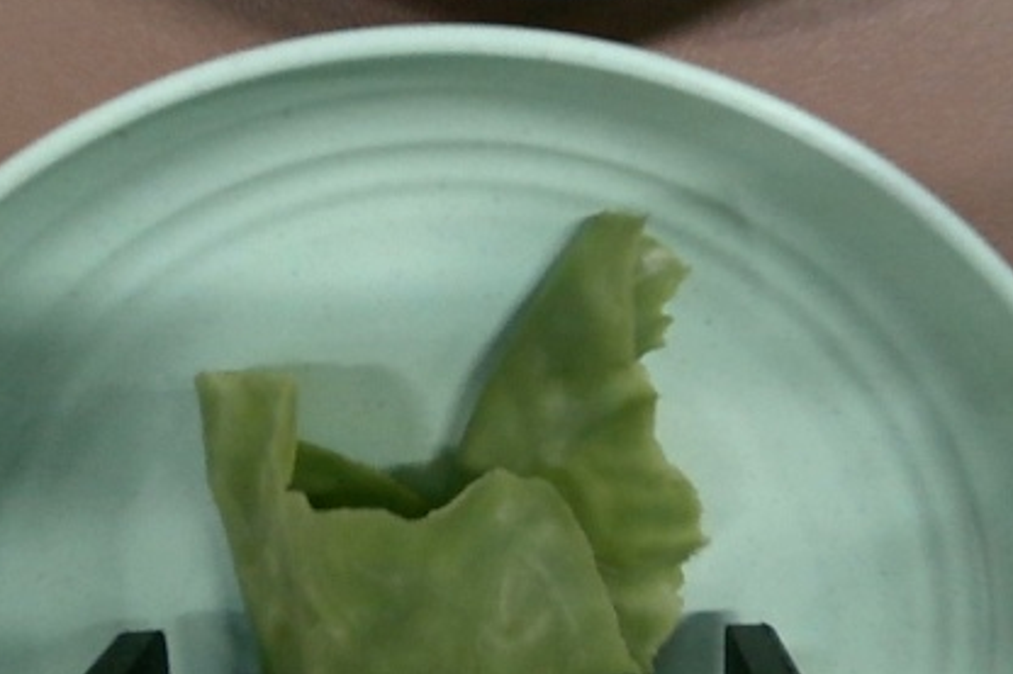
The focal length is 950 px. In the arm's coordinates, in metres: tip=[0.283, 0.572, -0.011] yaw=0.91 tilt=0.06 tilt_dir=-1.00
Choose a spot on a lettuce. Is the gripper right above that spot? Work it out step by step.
Lettuce: at (461, 633)
Spot straight below the gripper: (450, 641)
Gap right in the image ≈ 0.005 m
Gap up in the image ≈ 0.023 m
Image right, in the arm's axes = (cos(yaw), sin(yaw)) = (cos(0.91), sin(0.91)) = (0.614, 0.790)
Image up, in the arm's axes = (-sin(yaw), cos(yaw)) = (-0.790, 0.614)
Move = gap right * image right + gap up * image up = 0.005 * (0.614, 0.790) + 0.023 * (-0.790, 0.614) = (-0.015, 0.018) m
New position = tip + move = (0.283, 0.572) + (-0.015, 0.018) = (0.268, 0.590) m
Distance to move = sqrt((-0.015)^2 + 0.018^2) = 0.023 m
Lined up (within 0.02 m)? 0.023 >= 0.02, so no
